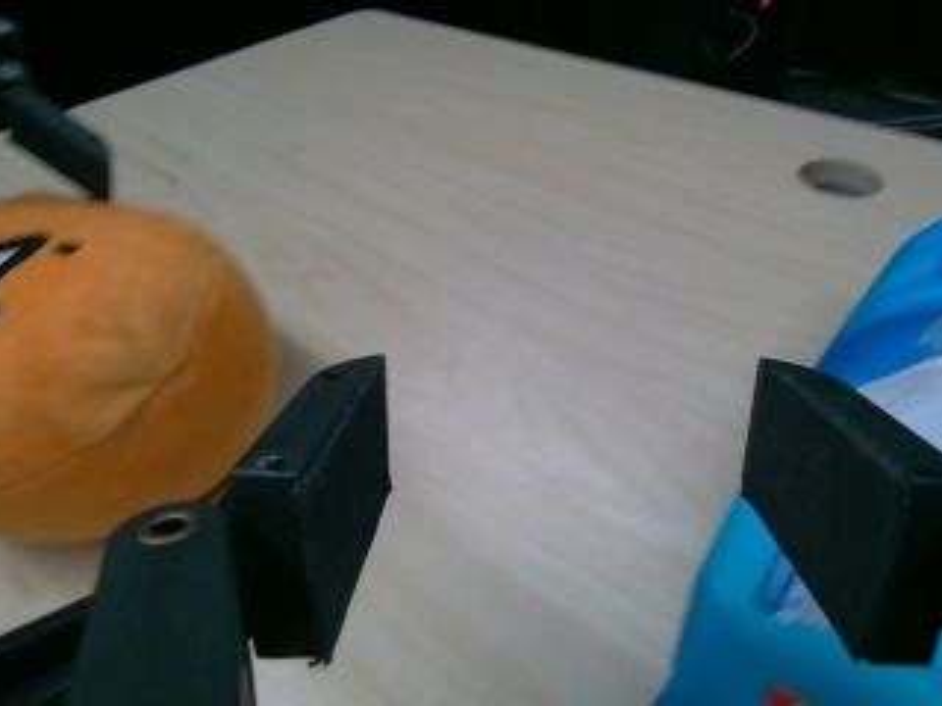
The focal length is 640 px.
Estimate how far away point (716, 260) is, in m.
0.338
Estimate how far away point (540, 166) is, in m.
0.424
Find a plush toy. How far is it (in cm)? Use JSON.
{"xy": [78, 345], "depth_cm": 17.0}
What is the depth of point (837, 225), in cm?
35.7
